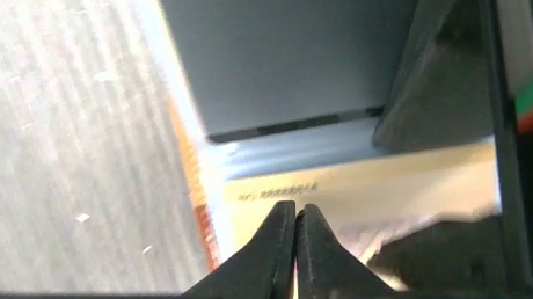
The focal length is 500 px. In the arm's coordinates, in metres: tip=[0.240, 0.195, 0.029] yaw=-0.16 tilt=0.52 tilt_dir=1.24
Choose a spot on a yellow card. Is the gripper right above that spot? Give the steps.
Yellow card: at (363, 194)
Where the gripper would land: (288, 187)
Offset right in the image ~ 0.020 m
Offset up in the image ~ 0.005 m
Image right, in the arm's axes = (cos(yaw), sin(yaw)) = (cos(-0.16), sin(-0.16)) = (0.987, -0.159)
Image up, in the arm's axes = (-sin(yaw), cos(yaw)) = (0.159, 0.987)
Move = offset right * image right + offset up * image up = 0.020 * (0.987, -0.159) + 0.005 * (0.159, 0.987) = (0.021, 0.002) m
Goal = tip + move = (0.240, 0.195) + (0.021, 0.002) = (0.261, 0.197) m
Length of the move = sqrt(0.021**2 + 0.002**2) = 0.021 m
Lined up (within 0.02 m)? 0.021 >= 0.02, so no
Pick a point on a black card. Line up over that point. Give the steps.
Black card: at (282, 42)
Where the gripper would land: (288, 187)
Offset right in the image ~ -0.003 m
Offset up in the image ~ 0.052 m
Image right, in the arm's axes = (cos(yaw), sin(yaw)) = (cos(-0.16), sin(-0.16)) = (0.987, -0.159)
Image up, in the arm's axes = (-sin(yaw), cos(yaw)) = (0.159, 0.987)
Move = offset right * image right + offset up * image up = -0.003 * (0.987, -0.159) + 0.052 * (0.159, 0.987) = (0.005, 0.052) m
Goal = tip + move = (0.240, 0.195) + (0.005, 0.052) = (0.245, 0.247) m
Length of the move = sqrt(0.005**2 + 0.052**2) = 0.052 m
Lined up to begin with (within 0.02 m)? 0.052 >= 0.02, so no
